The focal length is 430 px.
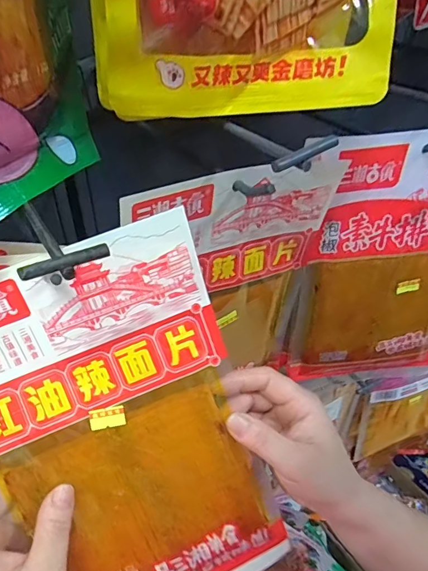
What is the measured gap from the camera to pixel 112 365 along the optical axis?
0.886ft

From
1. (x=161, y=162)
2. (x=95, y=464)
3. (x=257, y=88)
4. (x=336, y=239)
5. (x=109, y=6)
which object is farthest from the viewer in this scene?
(x=161, y=162)

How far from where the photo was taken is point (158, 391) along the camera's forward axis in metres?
0.275

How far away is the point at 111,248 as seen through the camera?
10.07 inches

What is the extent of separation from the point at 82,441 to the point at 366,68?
0.955ft

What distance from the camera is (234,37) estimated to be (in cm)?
26.6

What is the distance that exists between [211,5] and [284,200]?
0.139m

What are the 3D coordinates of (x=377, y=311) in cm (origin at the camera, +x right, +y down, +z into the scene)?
(16.4, 3.0, 44.8)

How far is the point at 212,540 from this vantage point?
279 mm

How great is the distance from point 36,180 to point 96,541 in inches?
9.09

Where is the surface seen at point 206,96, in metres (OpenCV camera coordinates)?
(-0.006, -0.111, 0.278)

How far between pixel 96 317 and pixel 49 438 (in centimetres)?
8.1

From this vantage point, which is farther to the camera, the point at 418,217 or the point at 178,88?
the point at 418,217

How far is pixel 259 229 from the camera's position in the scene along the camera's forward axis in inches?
13.99

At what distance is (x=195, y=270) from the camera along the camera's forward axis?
0.274 meters

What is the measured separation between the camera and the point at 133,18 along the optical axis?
0.240 meters

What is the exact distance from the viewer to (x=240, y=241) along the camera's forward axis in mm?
354

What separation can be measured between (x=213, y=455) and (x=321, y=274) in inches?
8.26

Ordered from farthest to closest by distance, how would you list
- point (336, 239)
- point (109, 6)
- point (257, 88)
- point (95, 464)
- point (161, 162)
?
point (161, 162) > point (336, 239) > point (257, 88) > point (95, 464) > point (109, 6)

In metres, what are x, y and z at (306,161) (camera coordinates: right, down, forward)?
(0.048, -0.063, 0.243)

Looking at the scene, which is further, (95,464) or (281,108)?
(281,108)

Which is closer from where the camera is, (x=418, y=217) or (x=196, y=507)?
(x=196, y=507)

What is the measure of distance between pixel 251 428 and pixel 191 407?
0.142 ft
